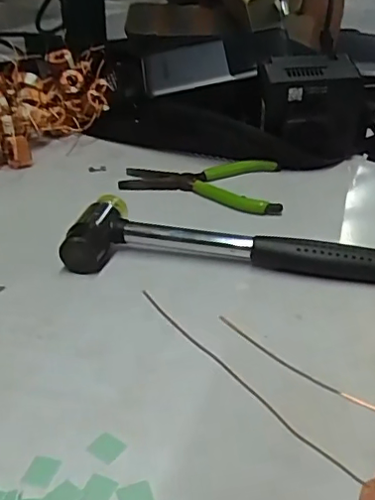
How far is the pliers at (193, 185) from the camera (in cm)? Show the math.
Edges: (126, 169), (278, 169)
Actual size across the view ≈ 11.3 cm
Size in pixels = 278 − 126 = 152 px
Focal length ≈ 560 px
Depth = focal length × actual size ÷ size in pixels = 560 × 11.3 ÷ 152 = 41.6 cm
